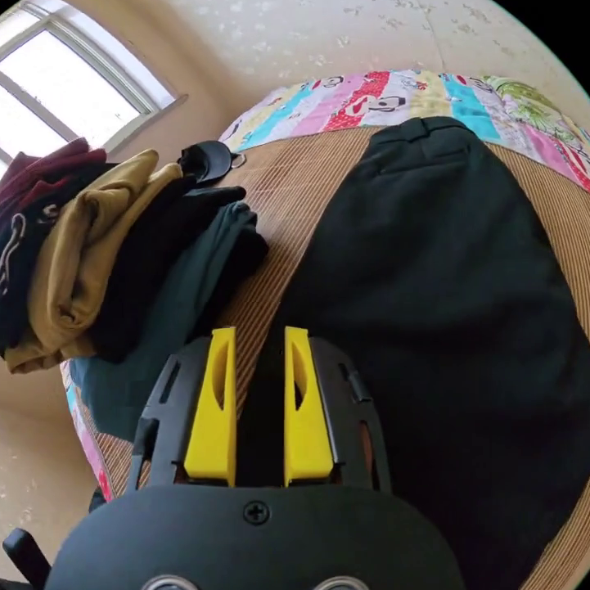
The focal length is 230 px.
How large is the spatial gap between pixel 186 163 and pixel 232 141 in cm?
26.3

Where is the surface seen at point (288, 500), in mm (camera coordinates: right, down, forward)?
(0, 47, 39)

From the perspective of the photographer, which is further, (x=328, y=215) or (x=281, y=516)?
(x=328, y=215)

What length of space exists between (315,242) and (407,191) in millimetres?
139

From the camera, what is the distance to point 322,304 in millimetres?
238

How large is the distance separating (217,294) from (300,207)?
0.20m

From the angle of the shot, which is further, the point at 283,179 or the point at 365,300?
the point at 283,179

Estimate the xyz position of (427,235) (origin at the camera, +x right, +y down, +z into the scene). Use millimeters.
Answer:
(147, -70, 235)

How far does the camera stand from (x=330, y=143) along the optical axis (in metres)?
0.48

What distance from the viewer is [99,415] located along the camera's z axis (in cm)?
20.5

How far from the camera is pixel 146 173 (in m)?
0.23

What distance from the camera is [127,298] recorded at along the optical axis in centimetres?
20.6

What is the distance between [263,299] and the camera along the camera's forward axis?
0.30m

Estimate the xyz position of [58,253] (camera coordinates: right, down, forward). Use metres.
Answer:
(-0.216, -0.052, 0.141)

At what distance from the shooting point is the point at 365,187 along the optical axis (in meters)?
0.30

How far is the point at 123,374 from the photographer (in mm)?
217

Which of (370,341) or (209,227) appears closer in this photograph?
(370,341)

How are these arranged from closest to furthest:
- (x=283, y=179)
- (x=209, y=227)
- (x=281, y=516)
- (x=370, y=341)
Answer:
(x=281, y=516) → (x=370, y=341) → (x=209, y=227) → (x=283, y=179)

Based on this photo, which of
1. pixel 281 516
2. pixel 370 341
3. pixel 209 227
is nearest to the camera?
pixel 281 516

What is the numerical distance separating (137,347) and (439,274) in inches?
13.35

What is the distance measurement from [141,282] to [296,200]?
289 mm

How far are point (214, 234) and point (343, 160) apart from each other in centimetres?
30.5

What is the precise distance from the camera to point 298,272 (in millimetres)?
275
